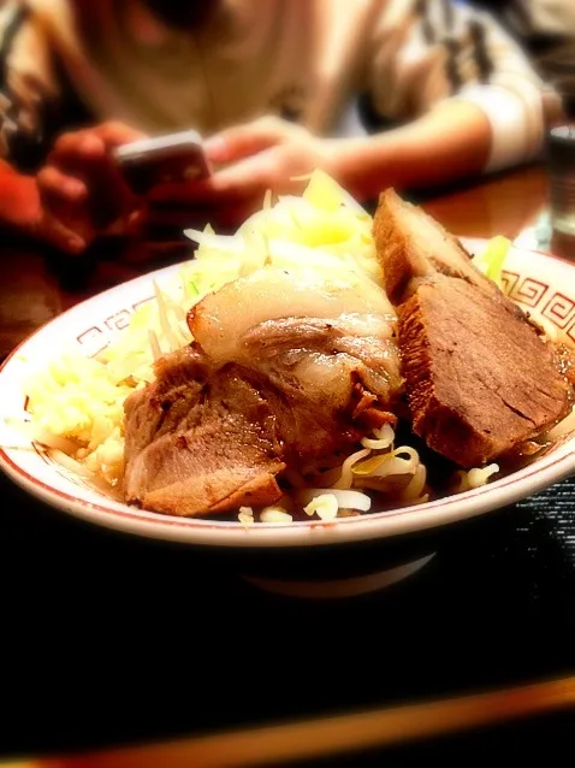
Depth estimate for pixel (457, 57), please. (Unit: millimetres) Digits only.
1242

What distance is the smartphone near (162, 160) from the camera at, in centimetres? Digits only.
93.3

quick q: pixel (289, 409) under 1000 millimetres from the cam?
Yes.

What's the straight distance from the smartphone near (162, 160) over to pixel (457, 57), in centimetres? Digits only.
45.6

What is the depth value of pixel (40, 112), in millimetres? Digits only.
1318

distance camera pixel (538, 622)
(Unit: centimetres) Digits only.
56.8

